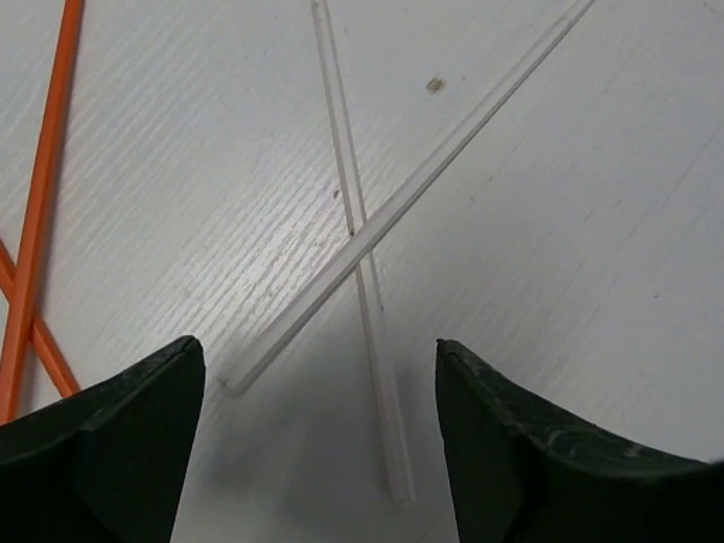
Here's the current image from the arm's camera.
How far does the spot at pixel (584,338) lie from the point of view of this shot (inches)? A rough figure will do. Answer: 8 inches
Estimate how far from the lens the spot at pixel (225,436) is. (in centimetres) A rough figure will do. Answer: 19 centimetres
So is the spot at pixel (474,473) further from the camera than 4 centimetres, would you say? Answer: Yes
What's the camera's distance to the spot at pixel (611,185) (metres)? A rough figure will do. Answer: 0.21 metres
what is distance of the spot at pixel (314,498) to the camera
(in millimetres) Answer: 193 millimetres
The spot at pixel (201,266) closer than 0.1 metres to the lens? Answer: No
